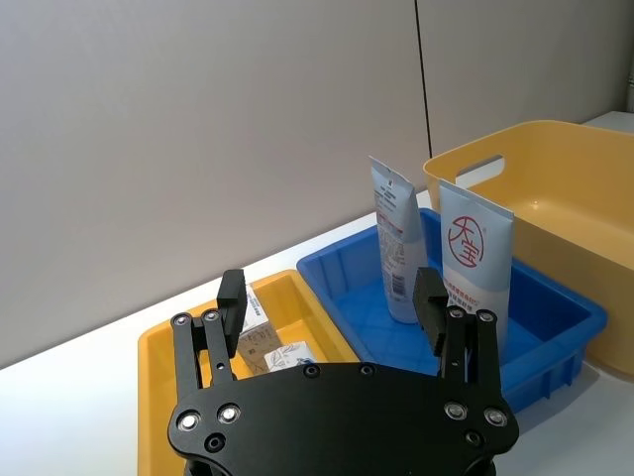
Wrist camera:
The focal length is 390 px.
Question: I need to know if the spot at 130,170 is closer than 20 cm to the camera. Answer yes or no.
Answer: no

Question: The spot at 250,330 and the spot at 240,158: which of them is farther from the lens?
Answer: the spot at 240,158

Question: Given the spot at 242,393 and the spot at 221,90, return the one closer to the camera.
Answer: the spot at 242,393

